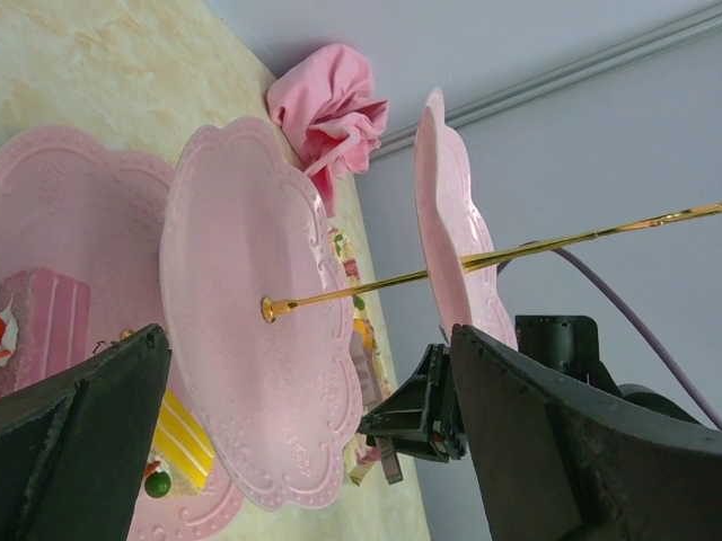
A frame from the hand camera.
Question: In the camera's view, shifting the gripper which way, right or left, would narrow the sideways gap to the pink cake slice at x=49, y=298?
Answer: left

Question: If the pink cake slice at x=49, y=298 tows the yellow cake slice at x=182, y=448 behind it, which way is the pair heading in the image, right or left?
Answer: left

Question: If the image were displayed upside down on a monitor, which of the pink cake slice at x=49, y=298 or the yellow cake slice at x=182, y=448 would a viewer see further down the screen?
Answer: the pink cake slice

